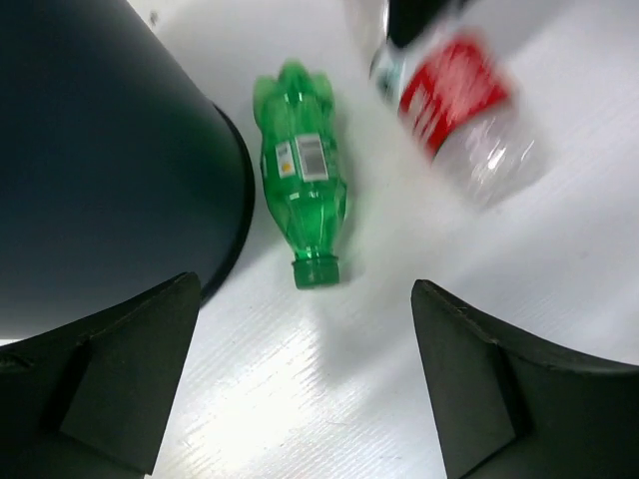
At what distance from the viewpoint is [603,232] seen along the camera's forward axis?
0.869 feet

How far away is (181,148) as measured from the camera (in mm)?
220

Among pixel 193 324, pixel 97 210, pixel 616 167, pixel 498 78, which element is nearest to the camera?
pixel 193 324

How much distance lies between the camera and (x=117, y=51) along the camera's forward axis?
0.559 feet

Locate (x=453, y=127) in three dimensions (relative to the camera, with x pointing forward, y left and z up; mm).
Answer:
(243, -83, 72)

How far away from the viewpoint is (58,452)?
0.242 feet

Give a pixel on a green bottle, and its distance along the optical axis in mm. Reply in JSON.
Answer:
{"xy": [303, 180], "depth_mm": 249}

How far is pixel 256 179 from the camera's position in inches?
12.55

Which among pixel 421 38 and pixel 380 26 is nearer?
pixel 421 38

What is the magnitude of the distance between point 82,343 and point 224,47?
0.344m

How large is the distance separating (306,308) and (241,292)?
2.07 inches

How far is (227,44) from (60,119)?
254 millimetres

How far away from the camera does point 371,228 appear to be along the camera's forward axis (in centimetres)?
29.5

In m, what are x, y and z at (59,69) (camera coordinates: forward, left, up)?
(0.139, 0.094, 0.063)

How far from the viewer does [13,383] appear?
6.1cm

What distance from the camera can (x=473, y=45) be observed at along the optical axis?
24.6 cm

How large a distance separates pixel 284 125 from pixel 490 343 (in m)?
0.217

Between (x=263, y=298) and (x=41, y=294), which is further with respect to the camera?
(x=263, y=298)
